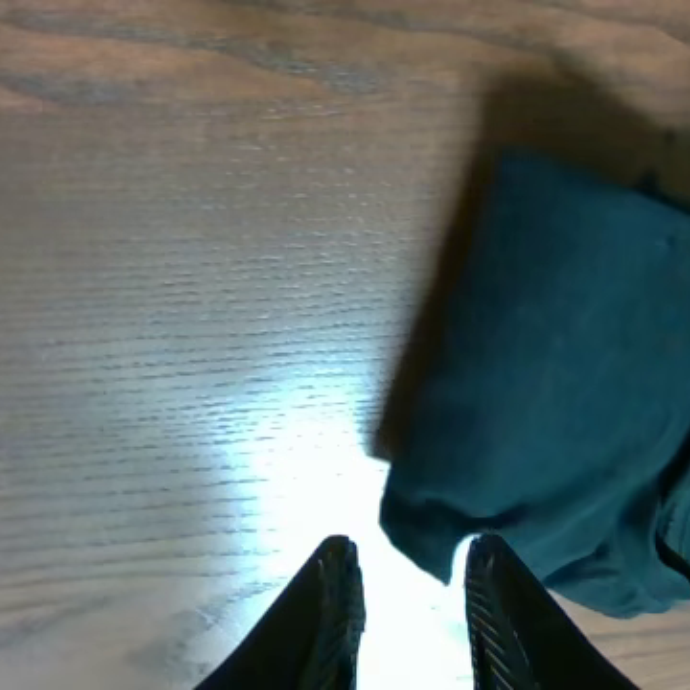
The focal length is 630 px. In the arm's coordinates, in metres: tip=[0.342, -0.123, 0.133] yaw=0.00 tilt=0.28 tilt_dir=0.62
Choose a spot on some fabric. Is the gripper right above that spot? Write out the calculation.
Fabric: pixel (654, 367)
Spot straight below the gripper: (322, 325)
Gap right in the picture: about 0.107 m
Gap up in the picture: about -0.007 m
Picture right, in the arm's axes = (cos(yaw), sin(yaw)) = (cos(0.00), sin(0.00)) = (1.000, 0.000)
Picture up, in the arm's axes = (-sin(yaw), cos(yaw)) = (0.000, 1.000)
Move = gap right * picture right + gap up * picture up = 0.107 * (1.000, 0.000) + (-0.007) * (0.000, 1.000) = (0.107, -0.007) m
Target = tip + move = (0.342, -0.123) + (0.107, -0.007) = (0.449, -0.130) m
Distance to move = sqrt(0.107^2 + (-0.007)^2) = 0.107 m
Lined up (within 0.02 m)? 0.107 >= 0.02, so no
